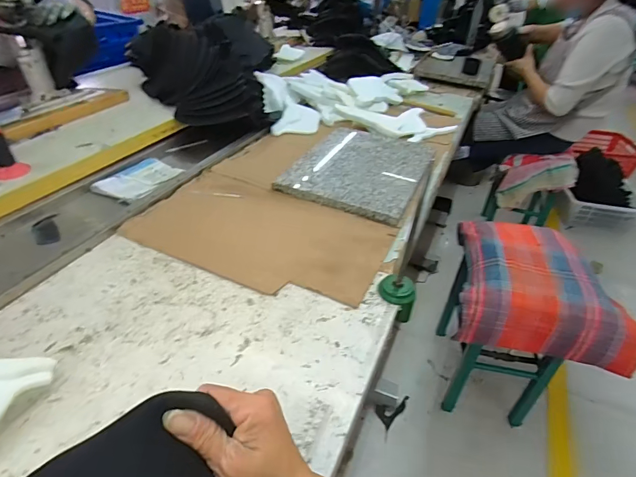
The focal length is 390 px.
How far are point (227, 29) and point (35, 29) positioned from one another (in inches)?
22.65

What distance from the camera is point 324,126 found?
1169 mm

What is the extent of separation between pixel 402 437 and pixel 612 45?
1.377m

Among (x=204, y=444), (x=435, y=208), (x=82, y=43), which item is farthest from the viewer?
(x=435, y=208)

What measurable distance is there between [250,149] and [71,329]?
0.633m

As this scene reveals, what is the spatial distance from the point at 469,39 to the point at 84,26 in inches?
60.66

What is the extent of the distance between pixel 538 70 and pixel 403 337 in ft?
3.734

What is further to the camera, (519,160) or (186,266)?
(519,160)

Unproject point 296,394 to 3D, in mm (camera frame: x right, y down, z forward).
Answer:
(-28, 199, 500)

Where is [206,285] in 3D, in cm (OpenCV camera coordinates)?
(-18.2, 7.6, 63.9)

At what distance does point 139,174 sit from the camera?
2.915 ft

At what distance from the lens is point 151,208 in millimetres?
775

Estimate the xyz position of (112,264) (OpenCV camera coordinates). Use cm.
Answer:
(-34.7, 4.3, 66.0)

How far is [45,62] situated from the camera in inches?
39.72

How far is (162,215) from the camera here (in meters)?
0.761

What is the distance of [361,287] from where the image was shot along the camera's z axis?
2.135ft

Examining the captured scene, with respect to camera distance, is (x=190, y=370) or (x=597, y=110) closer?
(x=190, y=370)

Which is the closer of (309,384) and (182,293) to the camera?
(309,384)

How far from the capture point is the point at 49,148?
0.875m

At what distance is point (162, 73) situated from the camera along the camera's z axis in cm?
111.9

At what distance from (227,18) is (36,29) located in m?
0.565

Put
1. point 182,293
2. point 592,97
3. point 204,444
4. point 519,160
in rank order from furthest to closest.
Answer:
1. point 519,160
2. point 592,97
3. point 182,293
4. point 204,444

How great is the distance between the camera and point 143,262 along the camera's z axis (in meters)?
0.670
